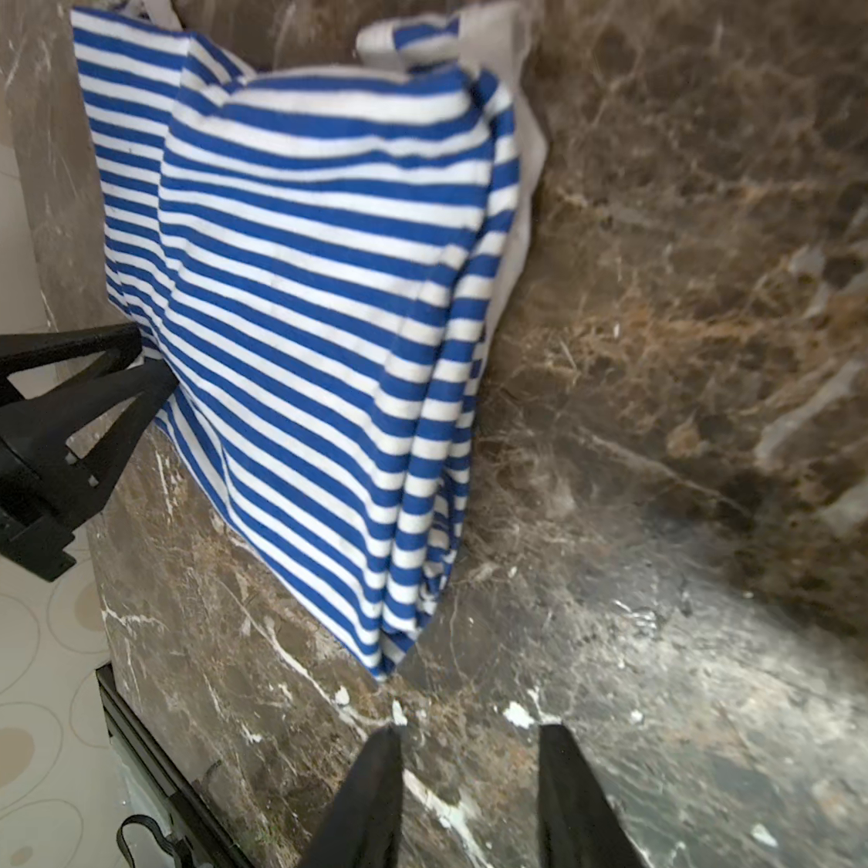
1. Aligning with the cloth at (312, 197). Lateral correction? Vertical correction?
5cm left and 8cm up in the tool frame.
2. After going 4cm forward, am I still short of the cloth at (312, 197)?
yes
